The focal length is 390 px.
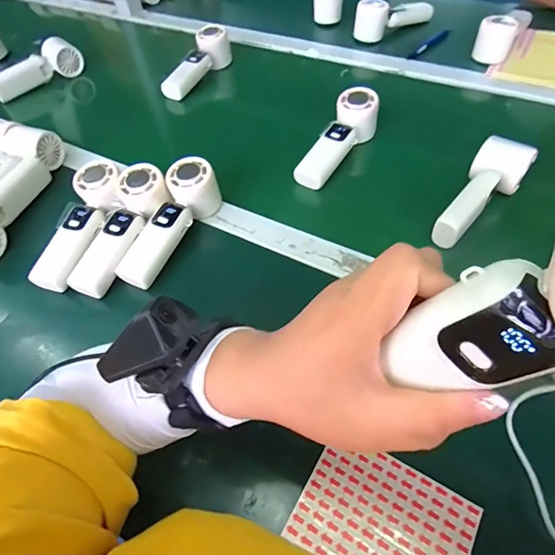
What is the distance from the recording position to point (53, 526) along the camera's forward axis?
0.197 metres

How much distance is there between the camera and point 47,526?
193 mm

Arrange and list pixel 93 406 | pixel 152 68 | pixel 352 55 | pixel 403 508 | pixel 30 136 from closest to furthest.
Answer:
1. pixel 93 406
2. pixel 403 508
3. pixel 30 136
4. pixel 352 55
5. pixel 152 68

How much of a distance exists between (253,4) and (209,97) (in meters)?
0.558

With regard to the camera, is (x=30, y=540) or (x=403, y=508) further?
(x=403, y=508)

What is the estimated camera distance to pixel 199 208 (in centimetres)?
47.8

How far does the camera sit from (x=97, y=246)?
443 mm

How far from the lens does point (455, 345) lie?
0.147 m

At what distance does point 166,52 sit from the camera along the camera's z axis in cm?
102.3

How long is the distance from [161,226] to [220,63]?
432mm

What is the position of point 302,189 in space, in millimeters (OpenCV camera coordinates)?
(34, -120, 537)

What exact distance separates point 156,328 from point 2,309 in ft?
1.157

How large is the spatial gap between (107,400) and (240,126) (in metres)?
0.611

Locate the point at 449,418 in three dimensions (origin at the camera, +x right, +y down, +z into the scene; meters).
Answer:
(0.069, 0.057, 0.157)

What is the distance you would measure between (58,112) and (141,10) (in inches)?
12.97

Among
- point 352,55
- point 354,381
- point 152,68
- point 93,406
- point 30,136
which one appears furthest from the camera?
point 152,68

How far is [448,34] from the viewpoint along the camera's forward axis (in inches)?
29.41

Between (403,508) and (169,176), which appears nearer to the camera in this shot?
(403,508)

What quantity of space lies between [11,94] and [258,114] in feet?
1.474

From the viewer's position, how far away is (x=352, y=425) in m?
0.168

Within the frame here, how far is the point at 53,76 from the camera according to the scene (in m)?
0.738

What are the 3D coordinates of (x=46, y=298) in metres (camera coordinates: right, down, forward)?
(-0.263, 0.024, 0.447)

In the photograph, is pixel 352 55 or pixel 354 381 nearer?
pixel 354 381
